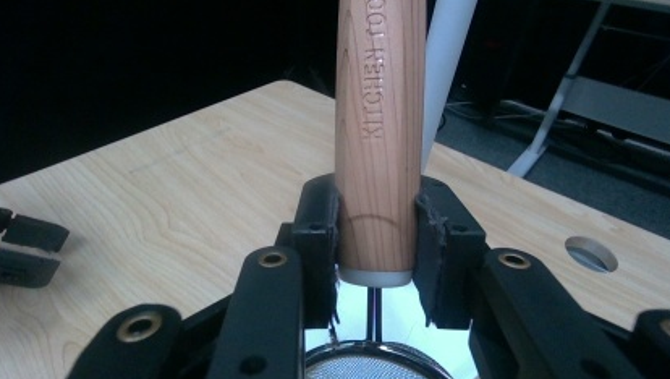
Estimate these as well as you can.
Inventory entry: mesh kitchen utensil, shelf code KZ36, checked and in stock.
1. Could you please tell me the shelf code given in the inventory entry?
KZ36
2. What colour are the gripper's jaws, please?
Black
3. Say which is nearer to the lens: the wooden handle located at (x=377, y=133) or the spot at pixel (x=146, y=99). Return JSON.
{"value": "wooden handle located at (x=377, y=133)"}
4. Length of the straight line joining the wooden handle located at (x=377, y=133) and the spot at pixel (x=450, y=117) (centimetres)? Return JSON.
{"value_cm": 187.2}
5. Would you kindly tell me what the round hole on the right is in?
The round hole is in the tabletop.
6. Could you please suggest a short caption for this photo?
Gripper holding a wooden-handled kitchen tool
